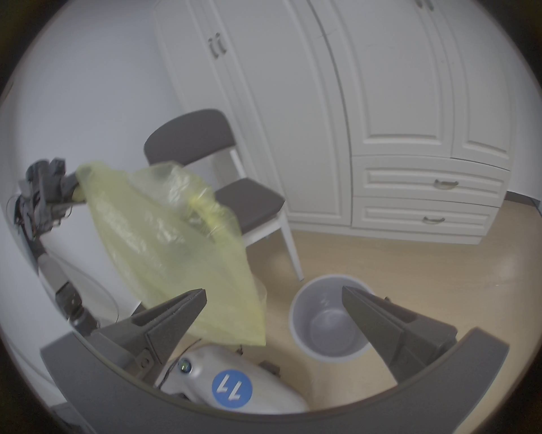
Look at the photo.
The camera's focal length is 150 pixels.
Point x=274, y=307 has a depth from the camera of 576 mm.
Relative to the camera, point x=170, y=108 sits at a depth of 737 mm.
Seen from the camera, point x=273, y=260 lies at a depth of 792 mm.
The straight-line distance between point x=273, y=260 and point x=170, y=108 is 1221 mm.
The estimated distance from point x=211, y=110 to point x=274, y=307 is 892 mm.
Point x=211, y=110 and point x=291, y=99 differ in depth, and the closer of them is point x=291, y=99.
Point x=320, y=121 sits 459 mm from the camera.
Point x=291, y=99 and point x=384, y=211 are 604 mm apart.
